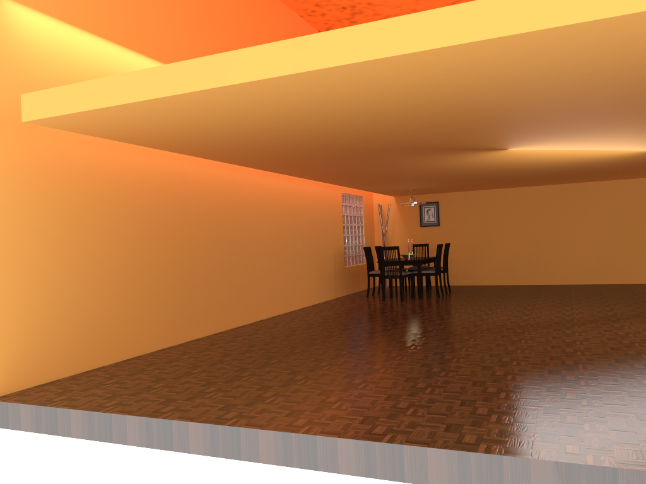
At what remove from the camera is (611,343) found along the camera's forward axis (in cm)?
445

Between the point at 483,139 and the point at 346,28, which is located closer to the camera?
the point at 346,28

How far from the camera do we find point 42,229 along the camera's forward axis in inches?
156

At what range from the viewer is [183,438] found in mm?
2942

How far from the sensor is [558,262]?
958 cm

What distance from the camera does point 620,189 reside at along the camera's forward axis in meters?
9.18

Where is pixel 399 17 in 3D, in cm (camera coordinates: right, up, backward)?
(33, 98, -244)

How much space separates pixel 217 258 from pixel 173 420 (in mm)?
3094

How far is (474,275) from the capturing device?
10.1m

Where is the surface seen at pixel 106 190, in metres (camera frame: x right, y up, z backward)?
(-1.76, 0.42, -4.55)

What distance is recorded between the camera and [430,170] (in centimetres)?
674

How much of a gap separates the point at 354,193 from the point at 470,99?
6632mm

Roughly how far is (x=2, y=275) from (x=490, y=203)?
322 inches

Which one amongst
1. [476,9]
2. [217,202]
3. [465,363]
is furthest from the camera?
[217,202]

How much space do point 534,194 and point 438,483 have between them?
8.18 m

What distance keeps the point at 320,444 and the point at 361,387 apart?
875 millimetres

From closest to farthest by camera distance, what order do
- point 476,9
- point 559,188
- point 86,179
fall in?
1. point 476,9
2. point 86,179
3. point 559,188

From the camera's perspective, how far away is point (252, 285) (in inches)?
259

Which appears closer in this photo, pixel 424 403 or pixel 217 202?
pixel 424 403

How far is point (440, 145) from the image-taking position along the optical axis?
4946 mm

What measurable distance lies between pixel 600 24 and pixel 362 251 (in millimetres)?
8105

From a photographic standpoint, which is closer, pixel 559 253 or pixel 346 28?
pixel 346 28

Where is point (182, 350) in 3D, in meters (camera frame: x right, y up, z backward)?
(-1.25, -0.97, -4.96)
